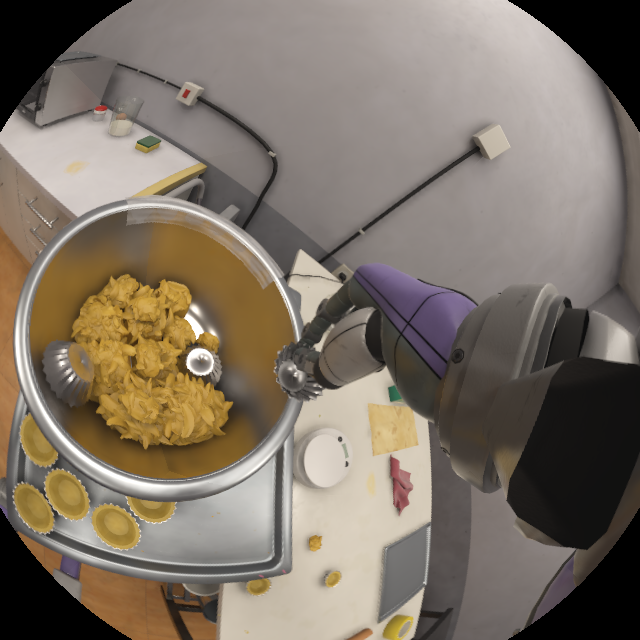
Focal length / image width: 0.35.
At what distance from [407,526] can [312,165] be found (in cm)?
128.0

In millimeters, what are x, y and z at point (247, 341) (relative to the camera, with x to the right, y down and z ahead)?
(-107, 32, 317)

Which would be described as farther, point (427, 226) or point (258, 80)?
point (427, 226)

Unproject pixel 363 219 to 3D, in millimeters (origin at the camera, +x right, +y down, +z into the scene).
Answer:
(172, -397, 811)

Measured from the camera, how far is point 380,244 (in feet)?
2.908

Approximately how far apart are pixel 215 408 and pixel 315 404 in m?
0.302

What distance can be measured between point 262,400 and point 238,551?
0.247m

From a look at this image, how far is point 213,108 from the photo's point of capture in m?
0.470

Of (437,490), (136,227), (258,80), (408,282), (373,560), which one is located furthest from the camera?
(437,490)

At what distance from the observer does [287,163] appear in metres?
0.665

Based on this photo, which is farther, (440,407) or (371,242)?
(371,242)

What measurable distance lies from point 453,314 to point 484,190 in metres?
0.968

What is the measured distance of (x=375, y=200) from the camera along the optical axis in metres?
0.744

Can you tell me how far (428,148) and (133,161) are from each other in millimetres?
1001

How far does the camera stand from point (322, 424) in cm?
47.0

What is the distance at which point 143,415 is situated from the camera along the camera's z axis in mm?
145

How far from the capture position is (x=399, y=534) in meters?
0.429

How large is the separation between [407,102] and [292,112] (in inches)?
15.19

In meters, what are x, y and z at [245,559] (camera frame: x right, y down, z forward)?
(-0.108, 0.346, 0.174)

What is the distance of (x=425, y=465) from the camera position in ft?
2.263

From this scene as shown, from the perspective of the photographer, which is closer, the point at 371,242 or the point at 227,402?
the point at 227,402

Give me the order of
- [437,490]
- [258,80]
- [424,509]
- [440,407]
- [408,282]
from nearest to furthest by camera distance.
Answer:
[440,407] < [408,282] < [258,80] < [424,509] < [437,490]

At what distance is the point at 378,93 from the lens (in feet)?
1.428
